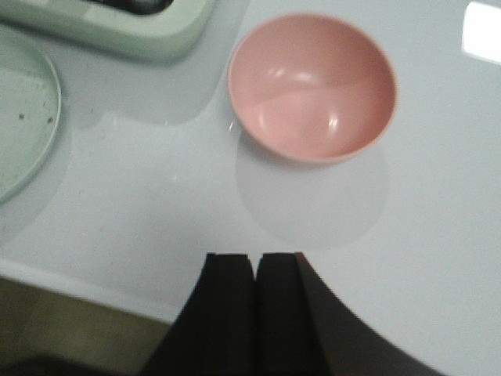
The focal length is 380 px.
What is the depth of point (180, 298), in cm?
29.7
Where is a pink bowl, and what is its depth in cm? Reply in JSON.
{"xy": [311, 88], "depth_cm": 35.0}
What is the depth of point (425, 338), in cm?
29.7
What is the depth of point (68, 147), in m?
0.337
